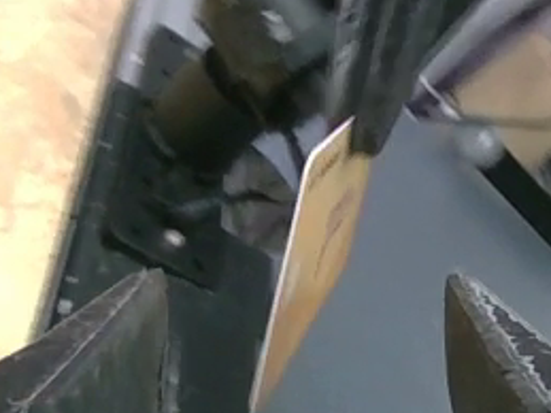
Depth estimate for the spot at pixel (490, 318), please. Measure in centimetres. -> Roughly 11.8 centimeters.
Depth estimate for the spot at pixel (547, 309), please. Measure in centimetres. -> Roughly 75.9 centimeters.
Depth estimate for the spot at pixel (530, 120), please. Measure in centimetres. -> Roughly 81.0 centimeters.
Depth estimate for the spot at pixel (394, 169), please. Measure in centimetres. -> Roughly 70.3 centimeters.
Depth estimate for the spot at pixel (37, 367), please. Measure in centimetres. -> Roughly 10.3 centimeters.
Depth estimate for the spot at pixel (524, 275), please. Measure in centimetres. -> Roughly 76.8 centimeters.
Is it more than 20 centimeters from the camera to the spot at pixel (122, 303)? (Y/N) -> N.
